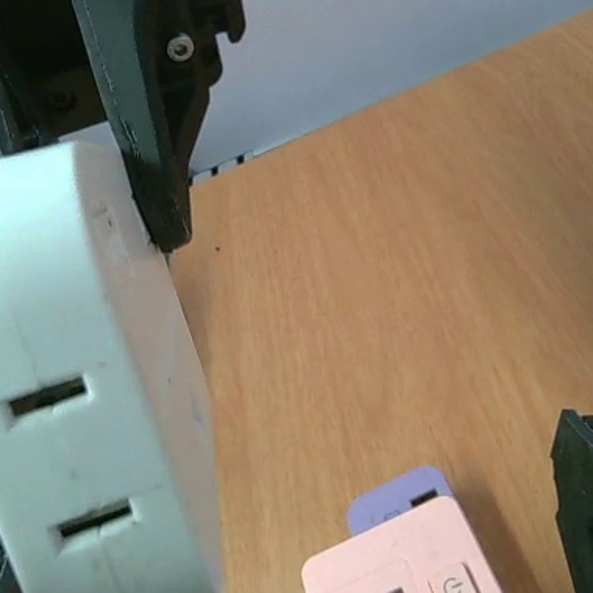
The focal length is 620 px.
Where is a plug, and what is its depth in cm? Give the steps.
Position in the image: (423, 482)
Edges: (349, 516), (444, 477)
Size in pixels = √((444 - 349)² + (516 - 477)²) = 103 px
Actual size ≈ 4.7 cm
Depth = focal length · actual size / size in pixels = 620 · 4.7 / 103 = 28.3 cm
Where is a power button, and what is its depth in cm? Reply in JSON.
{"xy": [454, 589], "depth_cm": 18.4}
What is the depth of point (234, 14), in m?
0.175
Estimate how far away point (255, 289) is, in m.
0.457
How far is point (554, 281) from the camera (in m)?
0.356
